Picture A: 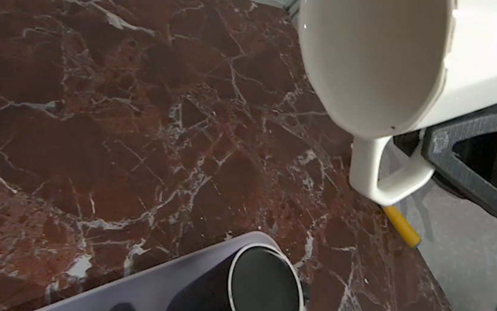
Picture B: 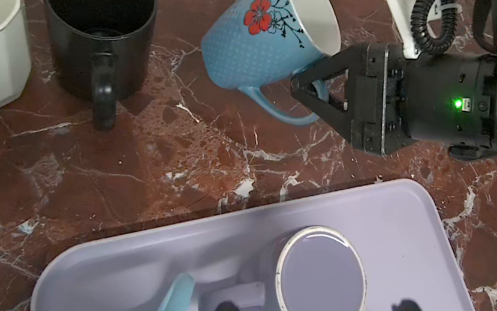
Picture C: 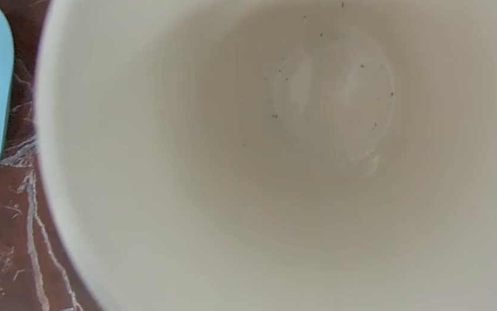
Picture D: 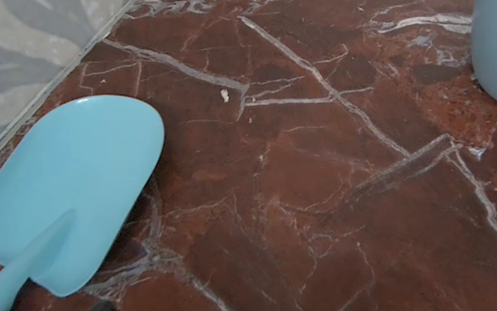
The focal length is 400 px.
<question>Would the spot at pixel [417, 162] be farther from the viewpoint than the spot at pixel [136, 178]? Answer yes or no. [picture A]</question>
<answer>No.</answer>
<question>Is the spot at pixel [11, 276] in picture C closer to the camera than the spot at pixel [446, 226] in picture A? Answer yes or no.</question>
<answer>Yes.</answer>
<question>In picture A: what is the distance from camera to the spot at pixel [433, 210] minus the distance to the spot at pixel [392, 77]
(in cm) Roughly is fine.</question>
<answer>64 cm.</answer>
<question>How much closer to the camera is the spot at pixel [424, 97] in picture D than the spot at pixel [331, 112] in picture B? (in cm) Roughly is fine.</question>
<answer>8 cm.</answer>
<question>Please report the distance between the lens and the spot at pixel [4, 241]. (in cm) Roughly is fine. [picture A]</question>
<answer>36 cm.</answer>
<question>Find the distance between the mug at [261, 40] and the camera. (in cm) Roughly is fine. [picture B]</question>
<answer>30 cm.</answer>
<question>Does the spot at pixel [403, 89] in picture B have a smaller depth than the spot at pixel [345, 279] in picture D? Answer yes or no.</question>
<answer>No.</answer>
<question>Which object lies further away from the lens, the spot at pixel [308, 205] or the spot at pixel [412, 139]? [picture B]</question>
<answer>The spot at pixel [308, 205].</answer>
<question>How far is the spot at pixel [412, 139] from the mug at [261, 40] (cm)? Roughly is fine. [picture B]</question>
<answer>13 cm.</answer>
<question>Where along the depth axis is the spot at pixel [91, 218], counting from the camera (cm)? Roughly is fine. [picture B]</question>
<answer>37 cm.</answer>
